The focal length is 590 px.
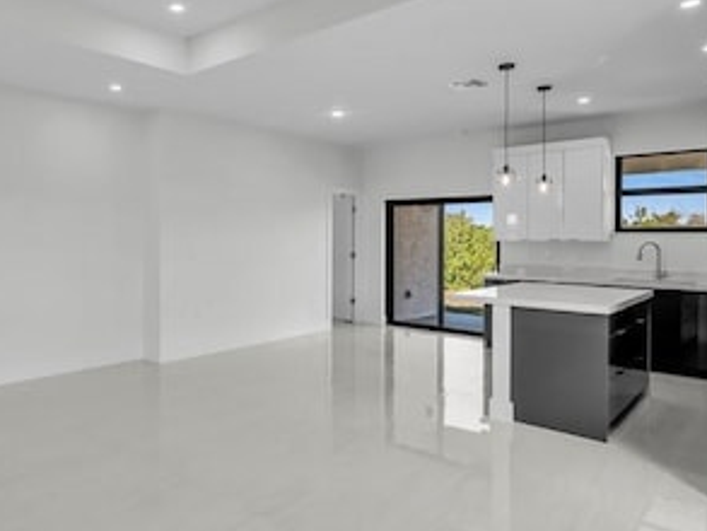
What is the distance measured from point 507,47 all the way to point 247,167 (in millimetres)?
3679

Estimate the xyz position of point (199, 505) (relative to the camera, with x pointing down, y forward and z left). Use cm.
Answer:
(121, 298, 81)

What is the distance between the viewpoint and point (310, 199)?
8.28m

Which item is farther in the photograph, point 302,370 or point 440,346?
point 440,346

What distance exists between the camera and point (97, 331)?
5.83 metres

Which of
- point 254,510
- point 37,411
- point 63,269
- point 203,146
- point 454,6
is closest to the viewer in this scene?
point 254,510

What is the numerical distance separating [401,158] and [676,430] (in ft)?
17.1

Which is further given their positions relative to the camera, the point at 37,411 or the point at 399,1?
the point at 37,411

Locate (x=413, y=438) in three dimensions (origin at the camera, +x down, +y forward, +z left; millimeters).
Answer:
(1149, 4177, -352)

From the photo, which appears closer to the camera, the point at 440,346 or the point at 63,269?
the point at 63,269

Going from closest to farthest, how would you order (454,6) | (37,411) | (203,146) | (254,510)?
(254,510) < (454,6) < (37,411) < (203,146)

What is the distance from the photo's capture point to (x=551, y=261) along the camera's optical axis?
7656 mm

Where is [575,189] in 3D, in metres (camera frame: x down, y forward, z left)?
(-0.89, 7.16, -2.40)

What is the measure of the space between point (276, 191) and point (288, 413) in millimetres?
3800

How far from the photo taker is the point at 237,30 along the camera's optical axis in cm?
435

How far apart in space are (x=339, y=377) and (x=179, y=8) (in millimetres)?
3609

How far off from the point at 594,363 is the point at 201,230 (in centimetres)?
417

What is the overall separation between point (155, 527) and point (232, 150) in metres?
5.00

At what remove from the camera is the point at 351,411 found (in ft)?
15.5

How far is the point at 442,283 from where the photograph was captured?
9.27m

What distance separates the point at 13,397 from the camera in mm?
4665

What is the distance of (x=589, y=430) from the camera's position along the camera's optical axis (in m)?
4.40

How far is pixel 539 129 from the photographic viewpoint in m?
7.77
